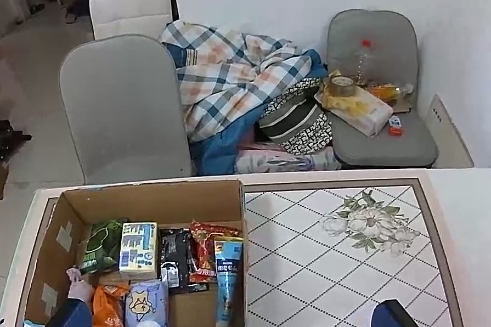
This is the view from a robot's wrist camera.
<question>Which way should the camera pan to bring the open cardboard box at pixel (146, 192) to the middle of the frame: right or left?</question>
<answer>left</answer>
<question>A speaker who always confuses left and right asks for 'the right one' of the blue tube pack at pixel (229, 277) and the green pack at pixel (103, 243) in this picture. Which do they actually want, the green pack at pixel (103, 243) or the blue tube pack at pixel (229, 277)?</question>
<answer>the green pack</answer>
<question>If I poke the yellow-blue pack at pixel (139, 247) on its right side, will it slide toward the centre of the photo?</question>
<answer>no</answer>
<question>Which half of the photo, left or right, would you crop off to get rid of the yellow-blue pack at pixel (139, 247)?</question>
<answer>left</answer>
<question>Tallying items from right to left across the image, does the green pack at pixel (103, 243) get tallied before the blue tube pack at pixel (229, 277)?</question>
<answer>no</answer>
